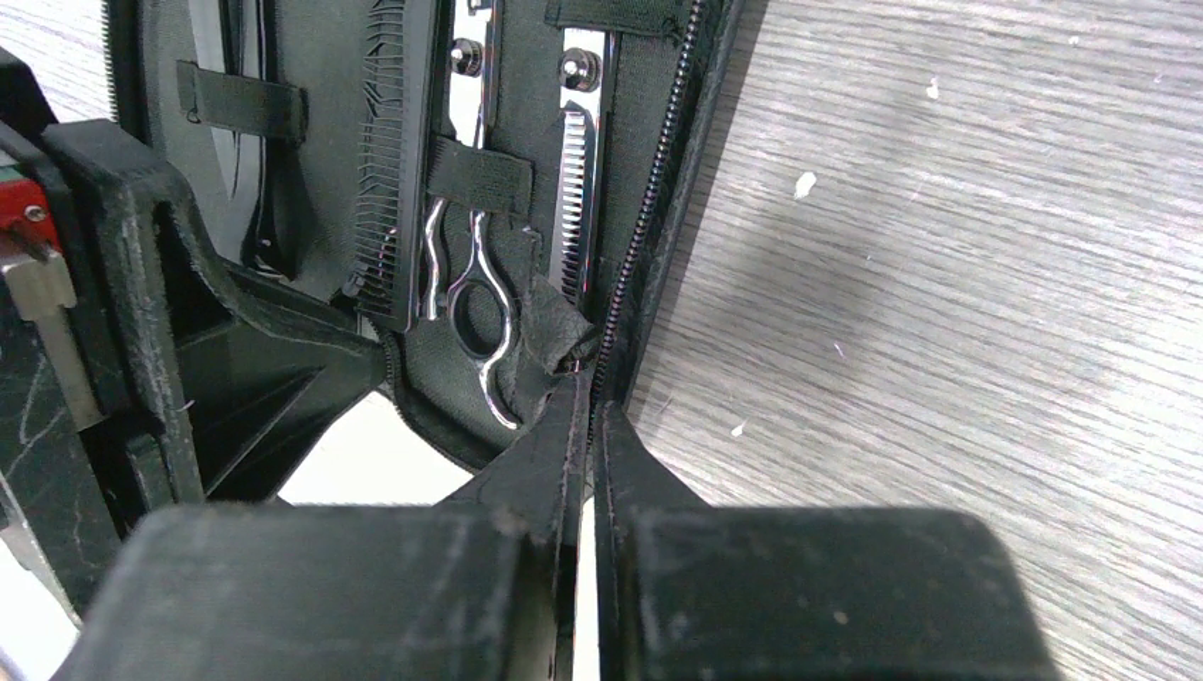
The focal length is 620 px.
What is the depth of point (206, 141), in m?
0.20
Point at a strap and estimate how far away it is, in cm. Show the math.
Pixel: (236, 102)
Endpoints: (234, 131), (245, 77)
Size in the image = sqrt((245 - 234)**2 + (131 - 77)**2) = 55 px
Real size ~ 1.6 cm
Distance = focal length * real size / size in the image = 620 * 1.6 / 55 = 18.0 cm
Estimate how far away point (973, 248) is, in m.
0.12
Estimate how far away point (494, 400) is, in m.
0.18
